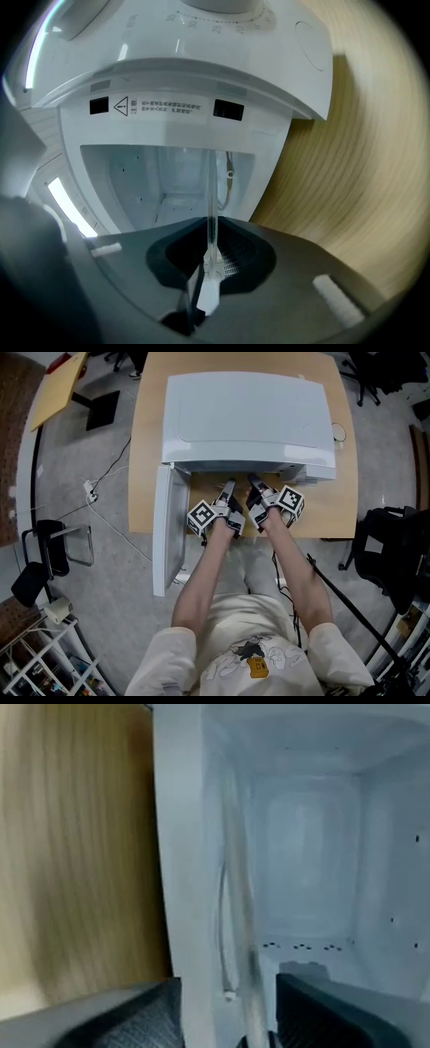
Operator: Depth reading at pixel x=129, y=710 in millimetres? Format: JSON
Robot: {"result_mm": 125}
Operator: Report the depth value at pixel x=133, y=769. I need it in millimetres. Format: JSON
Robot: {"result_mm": 136}
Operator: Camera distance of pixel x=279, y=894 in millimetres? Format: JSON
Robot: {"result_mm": 397}
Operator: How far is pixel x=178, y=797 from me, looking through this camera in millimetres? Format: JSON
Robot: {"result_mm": 126}
